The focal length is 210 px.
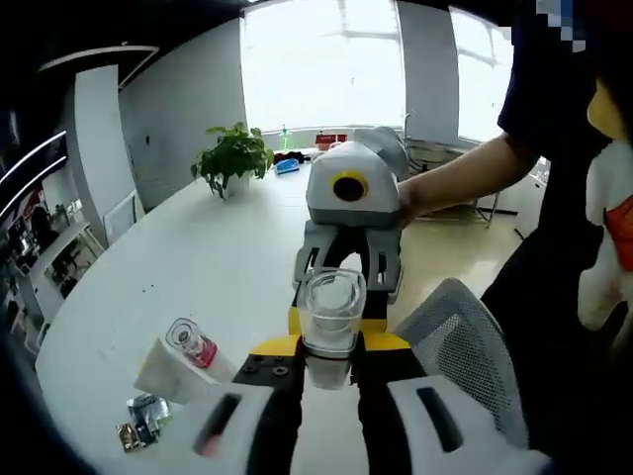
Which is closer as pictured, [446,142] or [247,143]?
[247,143]

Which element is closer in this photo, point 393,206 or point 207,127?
point 393,206

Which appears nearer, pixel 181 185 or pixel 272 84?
pixel 272 84

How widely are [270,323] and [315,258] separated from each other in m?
0.251

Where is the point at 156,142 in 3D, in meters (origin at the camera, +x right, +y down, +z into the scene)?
(-2.415, -1.396, 2.123)

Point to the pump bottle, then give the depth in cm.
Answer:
(330, 313), 8.8 cm

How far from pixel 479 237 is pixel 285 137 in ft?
6.950

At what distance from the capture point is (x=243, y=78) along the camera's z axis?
5.857ft

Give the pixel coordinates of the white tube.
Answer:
[163, 370]

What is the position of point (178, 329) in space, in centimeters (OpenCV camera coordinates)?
(-15.4, 10.0, 17.1)

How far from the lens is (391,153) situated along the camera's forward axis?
151 millimetres

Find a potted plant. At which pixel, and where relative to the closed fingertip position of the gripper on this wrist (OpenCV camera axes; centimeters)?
[230, 158], offset (-37.9, -38.2, 66.2)

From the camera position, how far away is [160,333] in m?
0.318

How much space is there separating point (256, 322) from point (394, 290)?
1.013 feet

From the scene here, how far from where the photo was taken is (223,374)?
20.3 centimetres

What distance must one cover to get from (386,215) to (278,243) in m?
0.446

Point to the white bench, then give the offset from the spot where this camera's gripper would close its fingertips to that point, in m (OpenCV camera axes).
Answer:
[188,287], offset (-0.331, 0.077, 0.315)

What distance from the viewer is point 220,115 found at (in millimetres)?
2011

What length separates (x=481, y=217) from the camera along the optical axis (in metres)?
2.041

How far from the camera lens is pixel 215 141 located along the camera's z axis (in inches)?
86.14

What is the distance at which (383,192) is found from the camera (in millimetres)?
150
